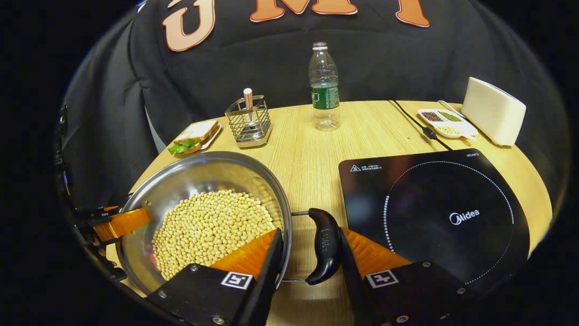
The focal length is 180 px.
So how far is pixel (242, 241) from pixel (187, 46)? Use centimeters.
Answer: Straight line: 74.7cm.
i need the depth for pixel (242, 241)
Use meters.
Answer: Depth: 0.186m.
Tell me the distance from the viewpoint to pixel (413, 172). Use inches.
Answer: That's 7.3in.
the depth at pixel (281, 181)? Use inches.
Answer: Roughly 12.0in from the viewpoint.
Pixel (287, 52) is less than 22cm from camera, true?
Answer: Nope.
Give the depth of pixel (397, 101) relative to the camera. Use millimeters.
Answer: Estimated at 497mm.
